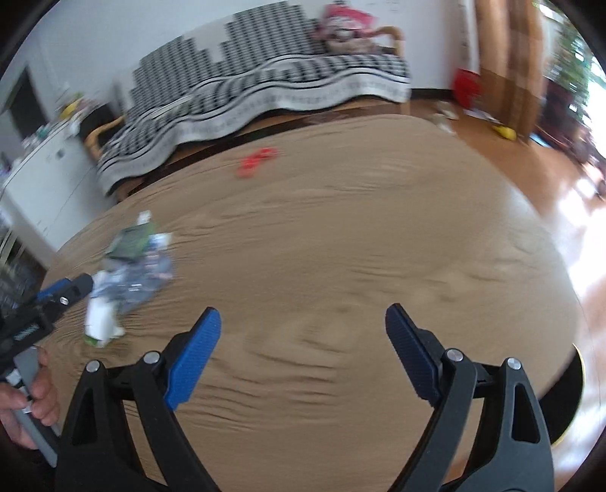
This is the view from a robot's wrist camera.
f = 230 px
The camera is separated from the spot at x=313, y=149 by 355 mm.
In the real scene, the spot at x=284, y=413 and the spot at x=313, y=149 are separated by 358 mm, point to point.
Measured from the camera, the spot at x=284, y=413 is 148 mm away.
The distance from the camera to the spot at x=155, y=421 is 38 mm.
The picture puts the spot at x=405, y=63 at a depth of 725 mm.
